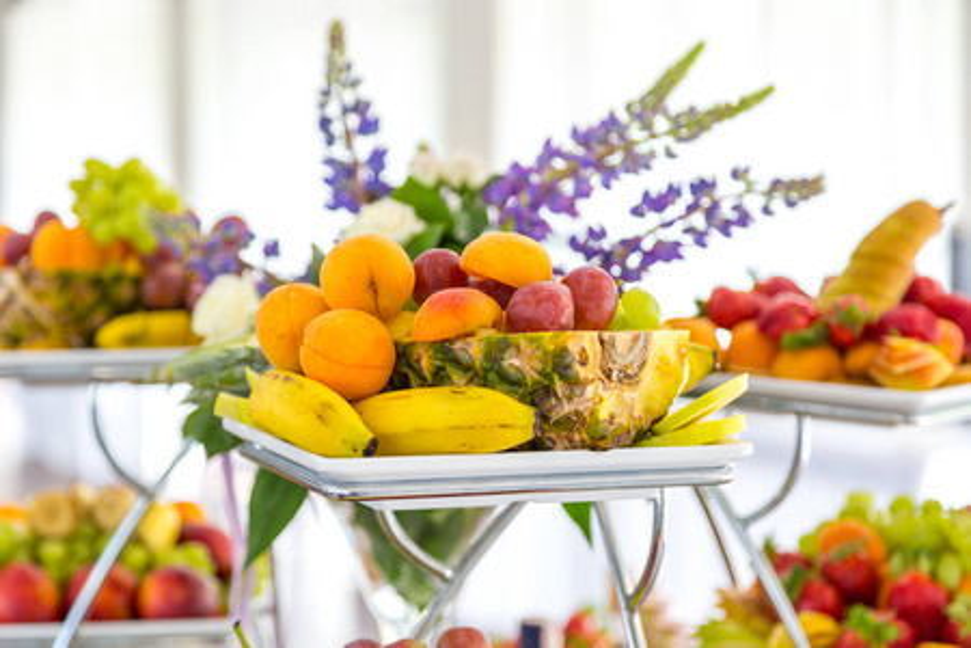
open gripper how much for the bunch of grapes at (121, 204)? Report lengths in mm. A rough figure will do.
88
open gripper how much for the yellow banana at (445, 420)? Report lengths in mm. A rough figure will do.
31
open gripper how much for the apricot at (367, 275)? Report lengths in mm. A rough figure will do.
48
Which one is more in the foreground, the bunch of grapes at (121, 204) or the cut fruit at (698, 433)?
cut fruit
